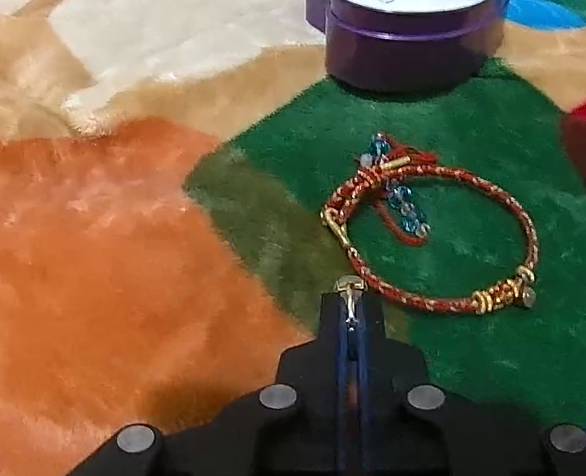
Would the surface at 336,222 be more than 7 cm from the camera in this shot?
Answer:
Yes
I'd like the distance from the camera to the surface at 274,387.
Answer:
Roughly 3.3 in
